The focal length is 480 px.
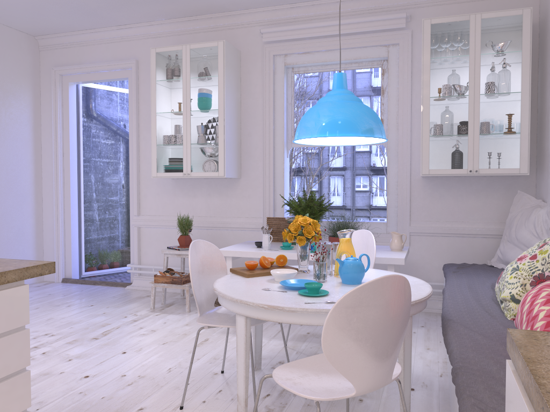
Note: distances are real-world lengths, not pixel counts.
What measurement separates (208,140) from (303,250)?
2200 mm

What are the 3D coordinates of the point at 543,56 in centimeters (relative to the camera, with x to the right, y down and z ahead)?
(219, -122, 389)

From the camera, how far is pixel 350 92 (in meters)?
2.79

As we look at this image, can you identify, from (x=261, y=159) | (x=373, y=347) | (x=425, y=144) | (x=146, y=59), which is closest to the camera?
(x=373, y=347)

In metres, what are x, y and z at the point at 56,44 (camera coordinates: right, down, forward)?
(-2.58, -1.90, 5.62)

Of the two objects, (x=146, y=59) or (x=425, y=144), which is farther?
(x=146, y=59)

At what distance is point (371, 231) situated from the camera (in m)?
4.59

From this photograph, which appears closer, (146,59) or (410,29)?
(410,29)

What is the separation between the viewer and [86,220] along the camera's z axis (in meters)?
5.95

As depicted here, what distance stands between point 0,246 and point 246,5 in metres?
3.69

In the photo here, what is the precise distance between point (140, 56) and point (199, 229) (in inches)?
80.1

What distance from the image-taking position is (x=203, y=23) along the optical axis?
501 centimetres

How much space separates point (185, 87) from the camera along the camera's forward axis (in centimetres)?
468

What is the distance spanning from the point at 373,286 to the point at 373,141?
164cm

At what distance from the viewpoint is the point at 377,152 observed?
7.78 metres

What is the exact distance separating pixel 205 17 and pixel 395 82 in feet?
6.81

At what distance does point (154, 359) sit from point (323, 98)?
6.54ft

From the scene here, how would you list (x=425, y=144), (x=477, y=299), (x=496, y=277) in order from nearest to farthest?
(x=477, y=299)
(x=496, y=277)
(x=425, y=144)

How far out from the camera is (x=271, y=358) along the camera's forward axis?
316 cm

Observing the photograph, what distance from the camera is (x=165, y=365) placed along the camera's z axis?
3046 millimetres

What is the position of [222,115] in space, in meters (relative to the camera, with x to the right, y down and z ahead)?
(-0.51, -0.87, 4.57)

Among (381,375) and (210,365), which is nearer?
(381,375)

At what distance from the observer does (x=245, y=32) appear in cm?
489
